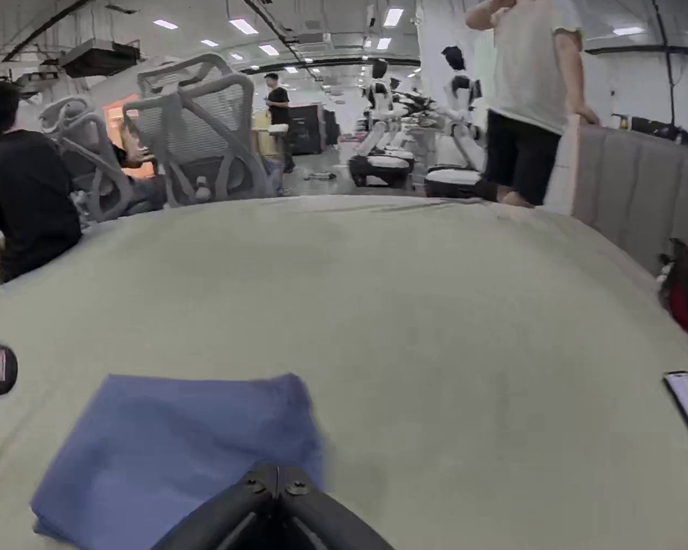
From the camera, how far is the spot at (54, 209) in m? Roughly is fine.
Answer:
~0.7 m
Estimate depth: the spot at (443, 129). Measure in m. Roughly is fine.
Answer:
~3.1 m
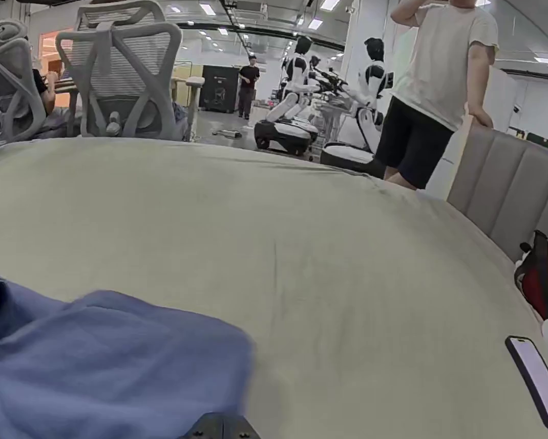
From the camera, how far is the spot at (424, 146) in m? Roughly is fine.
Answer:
~1.3 m
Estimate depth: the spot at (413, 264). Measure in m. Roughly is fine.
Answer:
~0.5 m
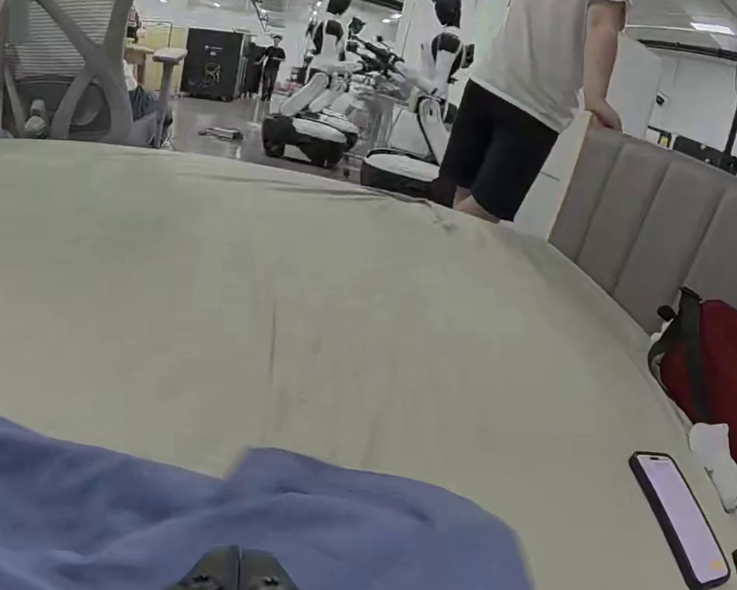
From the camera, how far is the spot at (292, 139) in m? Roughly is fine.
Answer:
~3.5 m
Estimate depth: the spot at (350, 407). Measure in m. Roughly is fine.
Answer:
~0.3 m
